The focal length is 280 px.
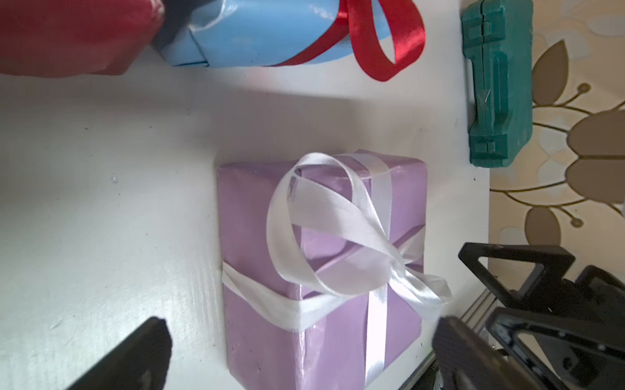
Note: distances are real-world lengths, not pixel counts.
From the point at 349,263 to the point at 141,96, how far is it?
0.459 feet

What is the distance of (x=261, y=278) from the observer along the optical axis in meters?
0.155

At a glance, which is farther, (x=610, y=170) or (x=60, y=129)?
(x=610, y=170)

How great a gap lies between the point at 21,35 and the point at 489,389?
0.152 meters

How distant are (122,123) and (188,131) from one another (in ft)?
0.112

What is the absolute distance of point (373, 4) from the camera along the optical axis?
138mm

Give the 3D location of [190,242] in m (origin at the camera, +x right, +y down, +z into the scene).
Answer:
(-0.076, 0.027, 0.175)

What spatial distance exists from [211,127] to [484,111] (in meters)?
0.433

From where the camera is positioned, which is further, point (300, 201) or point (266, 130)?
point (266, 130)

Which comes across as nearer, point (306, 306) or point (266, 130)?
point (306, 306)

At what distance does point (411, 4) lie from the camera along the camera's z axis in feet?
0.410

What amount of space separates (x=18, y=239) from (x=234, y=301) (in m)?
0.110

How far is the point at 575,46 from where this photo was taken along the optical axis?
1.655ft

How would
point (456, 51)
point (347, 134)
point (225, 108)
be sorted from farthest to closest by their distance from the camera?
1. point (456, 51)
2. point (347, 134)
3. point (225, 108)

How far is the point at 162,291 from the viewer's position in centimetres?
16.8

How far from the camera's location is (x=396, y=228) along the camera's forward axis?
194 millimetres

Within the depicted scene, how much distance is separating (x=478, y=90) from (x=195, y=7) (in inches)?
18.37

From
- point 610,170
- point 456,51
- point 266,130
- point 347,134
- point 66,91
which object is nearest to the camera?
point 66,91

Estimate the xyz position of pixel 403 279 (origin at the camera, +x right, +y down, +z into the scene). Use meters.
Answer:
(0.054, 0.046, 0.172)

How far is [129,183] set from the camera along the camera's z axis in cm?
14.9

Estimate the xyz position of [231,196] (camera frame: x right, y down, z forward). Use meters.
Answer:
(-0.050, 0.000, 0.171)

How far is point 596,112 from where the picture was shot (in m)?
0.503

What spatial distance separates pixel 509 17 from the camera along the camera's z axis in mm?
394
